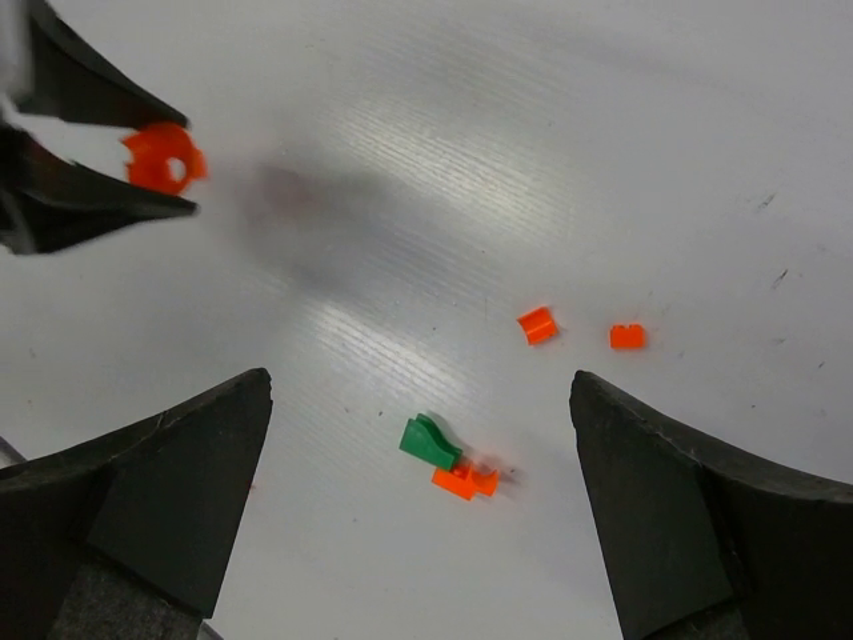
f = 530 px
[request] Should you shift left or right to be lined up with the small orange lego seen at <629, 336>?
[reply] Right
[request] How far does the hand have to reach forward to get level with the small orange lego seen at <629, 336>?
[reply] Approximately 78 millimetres
